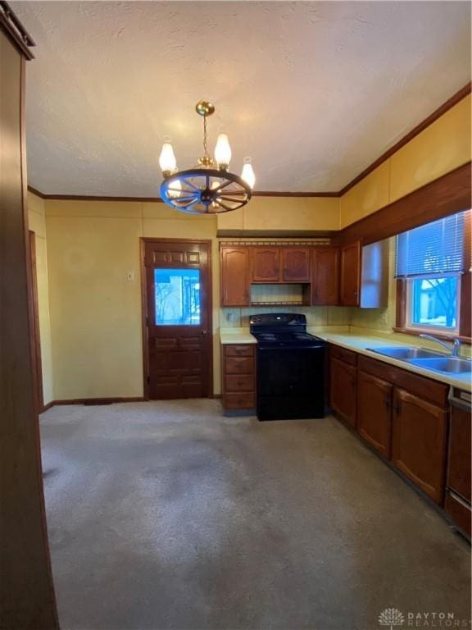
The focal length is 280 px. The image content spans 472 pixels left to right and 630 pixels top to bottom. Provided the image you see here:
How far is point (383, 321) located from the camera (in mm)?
3223

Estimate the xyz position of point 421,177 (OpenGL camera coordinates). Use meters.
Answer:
(1.38, 1.02, -2.08)

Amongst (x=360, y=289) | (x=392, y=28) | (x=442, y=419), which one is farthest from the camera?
(x=360, y=289)

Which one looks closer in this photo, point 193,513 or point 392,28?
point 392,28

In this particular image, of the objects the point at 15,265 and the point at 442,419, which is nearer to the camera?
the point at 15,265

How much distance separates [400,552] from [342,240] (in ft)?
9.76

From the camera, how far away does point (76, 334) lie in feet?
11.9

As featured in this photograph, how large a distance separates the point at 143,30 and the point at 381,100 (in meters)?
1.45

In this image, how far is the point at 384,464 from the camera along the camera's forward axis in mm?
2293

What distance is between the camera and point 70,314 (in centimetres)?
361

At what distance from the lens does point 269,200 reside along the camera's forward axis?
3.36 meters

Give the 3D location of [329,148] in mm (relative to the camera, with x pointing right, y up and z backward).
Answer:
(798, 1424, -2398)

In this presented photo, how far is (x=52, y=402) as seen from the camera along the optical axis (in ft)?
11.8

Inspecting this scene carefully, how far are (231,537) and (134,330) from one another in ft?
8.79

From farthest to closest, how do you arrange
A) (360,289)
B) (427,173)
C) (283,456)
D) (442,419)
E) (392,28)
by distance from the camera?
(360,289), (283,456), (427,173), (442,419), (392,28)

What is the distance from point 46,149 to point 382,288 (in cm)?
352

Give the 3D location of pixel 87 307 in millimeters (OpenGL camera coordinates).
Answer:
(-1925, 101, -3619)

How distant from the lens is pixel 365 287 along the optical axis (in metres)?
3.07

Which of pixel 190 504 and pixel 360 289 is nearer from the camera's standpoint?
pixel 190 504

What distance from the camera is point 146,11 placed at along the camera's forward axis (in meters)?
1.25

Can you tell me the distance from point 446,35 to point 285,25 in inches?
31.3

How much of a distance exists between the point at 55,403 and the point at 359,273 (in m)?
4.06

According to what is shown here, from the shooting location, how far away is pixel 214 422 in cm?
311
